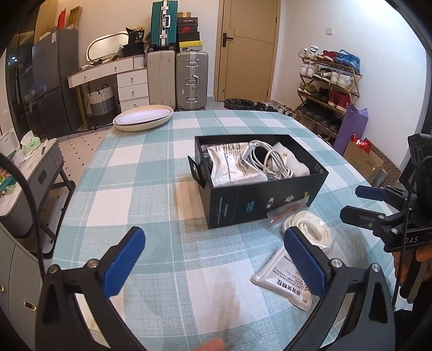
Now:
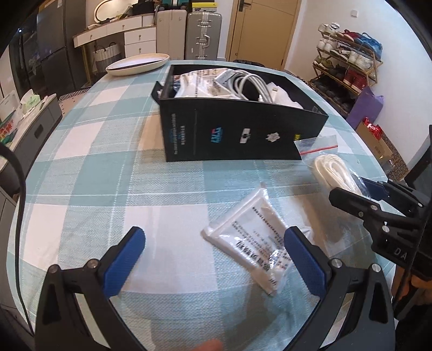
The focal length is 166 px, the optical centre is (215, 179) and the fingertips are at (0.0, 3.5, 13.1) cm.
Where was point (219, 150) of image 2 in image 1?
[250, 215]
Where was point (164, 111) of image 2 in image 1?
[214, 196]
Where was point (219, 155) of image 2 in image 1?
[250, 219]
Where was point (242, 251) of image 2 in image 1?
[281, 286]
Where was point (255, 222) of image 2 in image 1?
[286, 265]
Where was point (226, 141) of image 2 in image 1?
[256, 209]
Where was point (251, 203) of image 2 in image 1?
[283, 253]
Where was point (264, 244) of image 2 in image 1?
[294, 278]
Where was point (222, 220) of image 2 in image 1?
[264, 269]
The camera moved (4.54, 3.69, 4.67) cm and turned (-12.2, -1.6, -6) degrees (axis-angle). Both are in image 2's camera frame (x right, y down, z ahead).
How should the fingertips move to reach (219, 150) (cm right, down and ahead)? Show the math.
Match in image 1: (250, 215)
Lens distortion: small
Corrected for the turn = (250, 215) rotated by (12.2, 1.6, 6) degrees = (252, 183)
Shift in x = 252 − 219 = 33 px
Pixels from centre = 252 − 215 = 37 px
Depth = (focal length × move right − pixels from centre × move ahead) ÷ shift = (166 × 4.54 − 37 × 4.67) ÷ 33 = (753.64 − 172.79) ÷ 33 = 580.85 ÷ 33 = 17.6 cm
Right of the camera = (x − centre x) × depth ÷ focal length = (219 − 215) × 17.6 ÷ 166 = 0.4 cm
Down from the camera = (y − centre y) × depth ÷ focal length = (150 − 179) × 17.6 ÷ 166 = -3.1 cm
Offset = (right, down, depth) − fingertips = (0.4, -3.1, 17.6) − (0.0, 3.5, 13.1) = (0.4, -6.6, 4.5) cm
Would closing now pinch that exact spot? no
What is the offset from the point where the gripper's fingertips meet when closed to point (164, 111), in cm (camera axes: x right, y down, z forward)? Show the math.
Match in image 1: (214, 196)
Lens distortion: too large to triangulate
Depth by eye ≈ 12.4 cm
Right of the camera ≈ -4.1 cm
Down from the camera ≈ -5.6 cm
Offset = (right, down, depth) − fingertips = (-4.1, -5.6, 12.4) − (0.0, 3.5, 13.1) = (-4.1, -9.1, -0.7) cm
Would closing now pinch that exact spot? no
